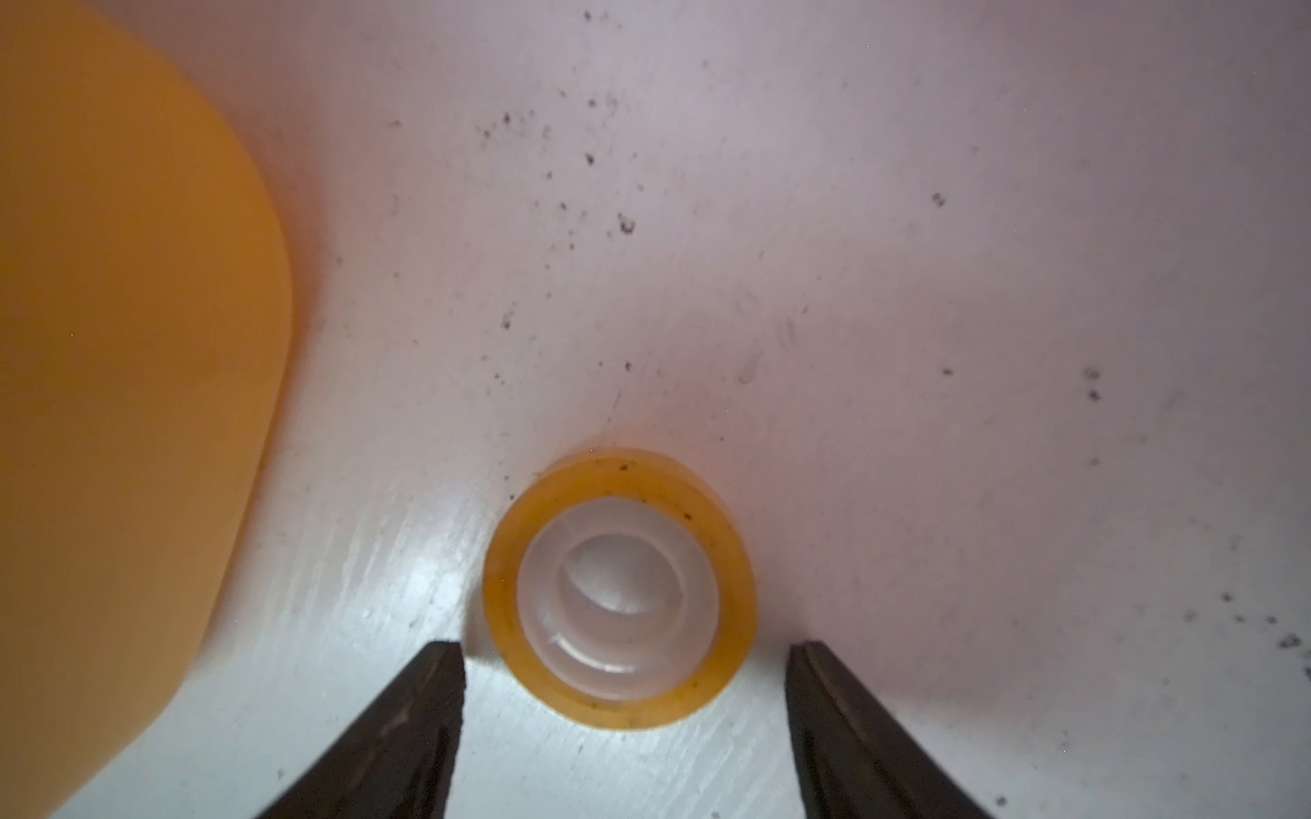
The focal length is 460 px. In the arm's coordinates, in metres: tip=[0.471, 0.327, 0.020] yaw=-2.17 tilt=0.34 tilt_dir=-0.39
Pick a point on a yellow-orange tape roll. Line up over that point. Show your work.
Yellow-orange tape roll: pixel (616, 471)
Going straight down, the gripper lands at: (643, 663)
Error right in the image ≈ -0.005 m
Error up in the image ≈ 0.040 m
Image right, in the arm's axes = (cos(yaw), sin(yaw)) = (cos(-2.17), sin(-2.17)) = (-0.564, -0.826)
Image up, in the arm's axes = (-sin(yaw), cos(yaw)) = (0.826, -0.564)
Move = error right × image right + error up × image up = -0.005 × (-0.564, -0.826) + 0.040 × (0.826, -0.564) = (0.036, -0.018) m
Target = tip + move = (0.471, 0.327) + (0.036, -0.018) = (0.507, 0.309) m
Distance to move = √(0.036² + (-0.018)²) = 0.040 m
Lined up already (within 0.02 m)? 0.040 ≥ 0.02, so no
